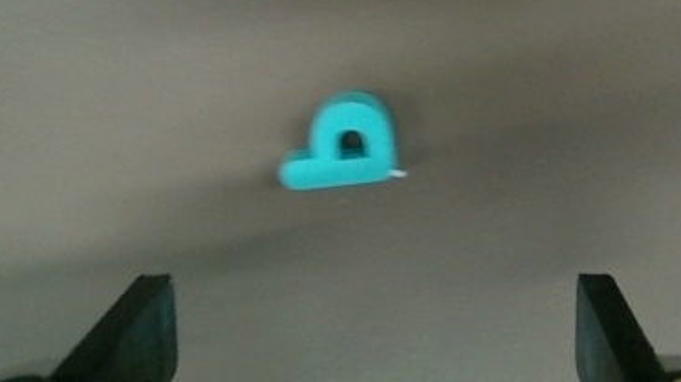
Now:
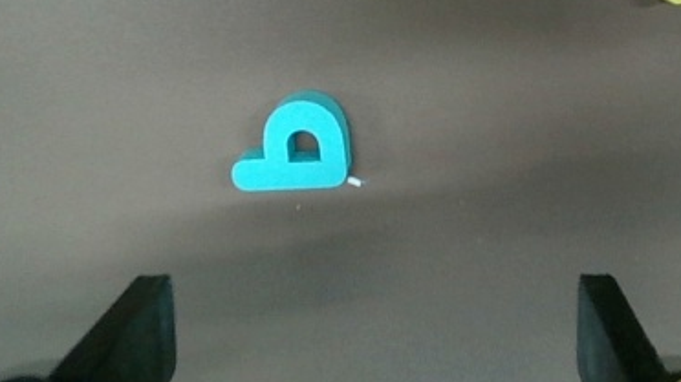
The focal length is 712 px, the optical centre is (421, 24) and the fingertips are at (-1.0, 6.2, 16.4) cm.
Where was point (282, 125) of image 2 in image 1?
[329, 125]
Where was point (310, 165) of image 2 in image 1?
[357, 162]
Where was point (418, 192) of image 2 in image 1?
[458, 179]
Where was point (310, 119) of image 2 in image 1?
[357, 118]
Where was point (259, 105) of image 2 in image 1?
[302, 104]
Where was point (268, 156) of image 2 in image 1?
[316, 155]
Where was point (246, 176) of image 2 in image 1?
[295, 175]
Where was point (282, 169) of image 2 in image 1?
[331, 166]
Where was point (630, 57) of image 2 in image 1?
[652, 42]
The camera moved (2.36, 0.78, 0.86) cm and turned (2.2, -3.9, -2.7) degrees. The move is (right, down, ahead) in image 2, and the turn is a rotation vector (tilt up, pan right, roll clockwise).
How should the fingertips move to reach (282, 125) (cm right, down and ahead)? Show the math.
In image 1: (329, 125)
Lens distortion: small
Without the rotation = (329, 125) rotated by (-2.2, 3.9, 2.7) degrees = (372, 149)
Parallax in x = 372 - 282 = 90 px
Pixels from centre = 372 - 421 = -49 px
Depth = (focal length · move right - pixels from centre · move ahead) / parallax = (712 · 2.36 - (-49) · 0.86) / 90 = (1680.32 - (-42.14)) / 90 = 1722.46 / 90 = 19.1 cm
Right of the camera = (x - centre x) · depth / focal length = (282 - 421) · 19.1 / 712 = -3.7 cm
Down from the camera = (y - centre y) · depth / focal length = (125 - 24) · 19.1 / 712 = 2.7 cm
From the fingertips = (right, down, depth) - fingertips = (-3.7, 2.7, 19.1) - (-1.0, 6.2, 16.4) = (-2.7, -3.5, 2.7) cm
Is that point where the fingertips would close? no
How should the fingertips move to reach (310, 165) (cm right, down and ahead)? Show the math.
In image 1: (357, 162)
Lens distortion: small
Without the rotation = (357, 162) rotated by (-2.2, 3.9, 2.7) degrees = (398, 188)
Parallax in x = 398 - 310 = 88 px
Pixels from centre = 398 - 421 = -23 px
Depth = (focal length · move right - pixels from centre · move ahead) / parallax = (712 · 2.36 - (-23) · 0.86) / 88 = (1680.32 - (-19.78)) / 88 = 1700.1 / 88 = 19.3 cm
Right of the camera = (x - centre x) · depth / focal length = (310 - 421) · 19.3 / 712 = -3.0 cm
Down from the camera = (y - centre y) · depth / focal length = (165 - 24) · 19.3 / 712 = 3.8 cm
From the fingertips = (right, down, depth) - fingertips = (-3.0, 3.8, 19.3) - (-1.0, 6.2, 16.4) = (-2.0, -2.4, 2.9) cm
Is that point where the fingertips would close? no
